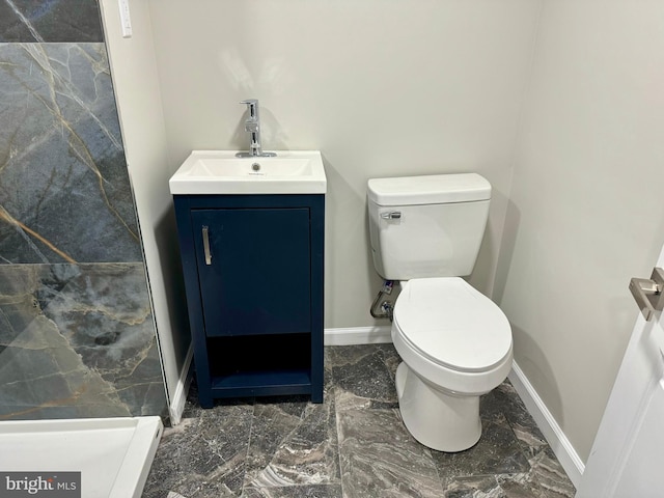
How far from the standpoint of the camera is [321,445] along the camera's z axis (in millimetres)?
1658

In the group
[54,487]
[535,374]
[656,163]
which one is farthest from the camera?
[535,374]

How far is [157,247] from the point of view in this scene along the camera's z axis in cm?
158

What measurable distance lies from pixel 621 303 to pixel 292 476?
1.11 meters

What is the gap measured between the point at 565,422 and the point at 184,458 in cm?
127

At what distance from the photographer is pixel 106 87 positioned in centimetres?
124

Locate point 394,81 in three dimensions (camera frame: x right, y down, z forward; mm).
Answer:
(225, -600, 1706)

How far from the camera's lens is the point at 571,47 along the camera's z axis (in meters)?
1.48

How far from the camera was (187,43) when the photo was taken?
1.61m

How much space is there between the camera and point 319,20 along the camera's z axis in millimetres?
1599

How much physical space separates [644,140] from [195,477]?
162cm

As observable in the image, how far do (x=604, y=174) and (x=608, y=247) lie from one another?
20 cm

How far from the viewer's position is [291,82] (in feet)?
5.52

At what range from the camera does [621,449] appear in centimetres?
98

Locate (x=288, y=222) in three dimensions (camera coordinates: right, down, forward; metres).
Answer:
(-0.13, -0.08, 1.49)

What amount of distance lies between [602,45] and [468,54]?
1.51ft

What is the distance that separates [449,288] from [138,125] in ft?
3.83

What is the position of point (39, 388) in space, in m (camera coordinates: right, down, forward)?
(-0.98, 0.47, 1.60)

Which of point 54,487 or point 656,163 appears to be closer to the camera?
point 656,163

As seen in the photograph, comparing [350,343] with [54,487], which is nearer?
[54,487]

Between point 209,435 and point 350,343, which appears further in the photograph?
point 350,343

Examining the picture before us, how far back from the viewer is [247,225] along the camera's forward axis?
1.49 metres

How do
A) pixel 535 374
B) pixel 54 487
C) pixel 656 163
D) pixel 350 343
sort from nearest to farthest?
pixel 656 163 → pixel 54 487 → pixel 535 374 → pixel 350 343
